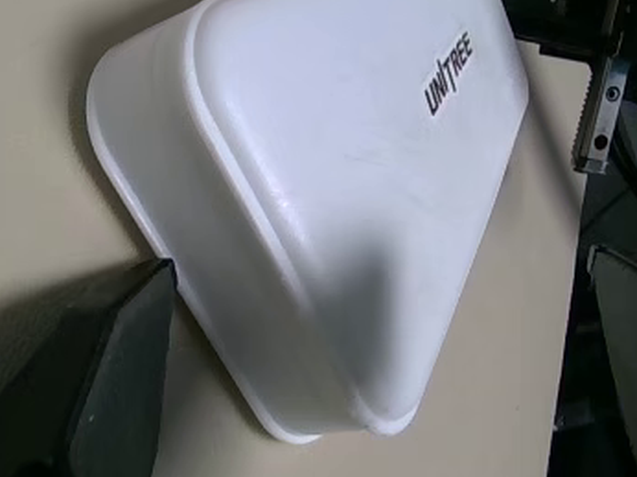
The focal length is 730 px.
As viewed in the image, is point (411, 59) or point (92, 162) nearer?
point (92, 162)

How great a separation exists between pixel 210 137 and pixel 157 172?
13 millimetres

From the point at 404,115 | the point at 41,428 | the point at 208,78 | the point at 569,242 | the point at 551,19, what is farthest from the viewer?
the point at 569,242

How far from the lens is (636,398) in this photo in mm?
105

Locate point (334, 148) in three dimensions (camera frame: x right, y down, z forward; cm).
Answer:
(0.3, -1.7, 14.1)

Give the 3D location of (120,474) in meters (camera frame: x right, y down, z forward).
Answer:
(-0.025, 0.030, 0.090)

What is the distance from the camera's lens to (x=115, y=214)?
0.415 feet

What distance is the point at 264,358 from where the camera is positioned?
13.6 cm

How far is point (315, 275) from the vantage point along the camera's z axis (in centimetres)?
12.9

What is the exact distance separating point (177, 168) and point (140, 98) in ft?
0.04

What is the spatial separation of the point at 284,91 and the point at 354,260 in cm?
3.5

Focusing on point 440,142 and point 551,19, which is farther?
point 551,19

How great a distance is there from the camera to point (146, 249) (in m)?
0.13

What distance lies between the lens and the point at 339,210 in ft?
0.46

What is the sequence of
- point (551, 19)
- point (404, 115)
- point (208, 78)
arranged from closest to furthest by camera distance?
point (208, 78), point (404, 115), point (551, 19)

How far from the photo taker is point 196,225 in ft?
0.41

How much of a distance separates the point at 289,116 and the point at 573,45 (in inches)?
8.48

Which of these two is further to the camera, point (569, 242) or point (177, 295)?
point (569, 242)

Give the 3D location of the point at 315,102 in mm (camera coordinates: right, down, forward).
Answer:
(0, -26, 139)

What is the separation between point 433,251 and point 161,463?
3.27 inches

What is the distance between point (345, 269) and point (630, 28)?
21.2 cm

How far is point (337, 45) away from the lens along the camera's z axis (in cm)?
15.2

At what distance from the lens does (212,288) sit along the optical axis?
131 mm
